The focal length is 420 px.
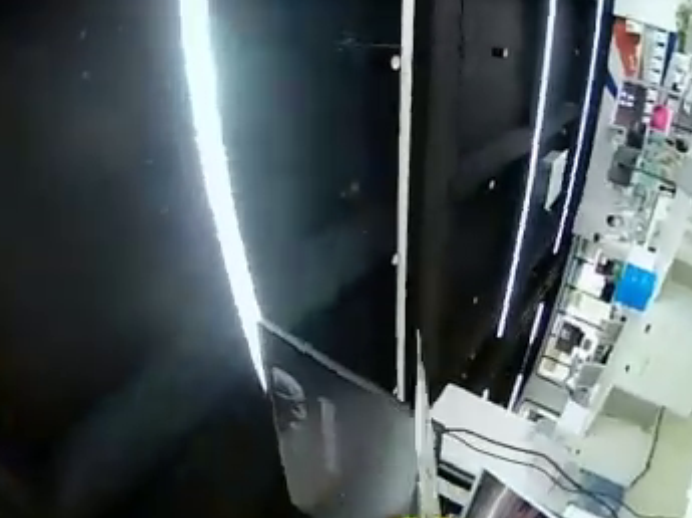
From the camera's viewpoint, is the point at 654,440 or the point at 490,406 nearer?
the point at 654,440

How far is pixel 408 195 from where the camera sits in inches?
120.55

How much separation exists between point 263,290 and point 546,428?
113.48 inches

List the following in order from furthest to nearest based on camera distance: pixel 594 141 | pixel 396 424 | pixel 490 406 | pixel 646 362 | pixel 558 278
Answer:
pixel 558 278 → pixel 594 141 → pixel 490 406 → pixel 646 362 → pixel 396 424

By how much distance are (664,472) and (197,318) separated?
3.260m

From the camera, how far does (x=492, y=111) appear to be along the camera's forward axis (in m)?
3.498

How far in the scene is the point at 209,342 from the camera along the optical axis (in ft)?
7.548

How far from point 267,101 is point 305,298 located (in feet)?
4.178

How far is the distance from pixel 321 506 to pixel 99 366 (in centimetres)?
156.1

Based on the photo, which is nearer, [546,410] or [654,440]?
[654,440]

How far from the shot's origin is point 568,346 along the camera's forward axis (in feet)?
16.548

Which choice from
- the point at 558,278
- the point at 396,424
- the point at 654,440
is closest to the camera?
the point at 396,424

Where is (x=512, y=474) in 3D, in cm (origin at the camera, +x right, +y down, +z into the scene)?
(24.4, 32.1, 53.5)

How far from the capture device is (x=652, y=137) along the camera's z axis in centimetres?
386.7

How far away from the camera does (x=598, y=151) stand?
4860 millimetres

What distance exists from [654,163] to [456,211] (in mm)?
2782

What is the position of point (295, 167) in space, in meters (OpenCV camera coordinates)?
(-0.299, -0.530, 2.399)

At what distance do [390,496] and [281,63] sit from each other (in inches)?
83.79

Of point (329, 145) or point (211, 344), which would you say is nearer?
point (211, 344)

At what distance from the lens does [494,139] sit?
3.649 meters

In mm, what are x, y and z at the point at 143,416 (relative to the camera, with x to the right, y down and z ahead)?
(-1168, 801, 2046)

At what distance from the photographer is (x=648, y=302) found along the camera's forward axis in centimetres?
215.5

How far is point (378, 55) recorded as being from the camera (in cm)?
253.6
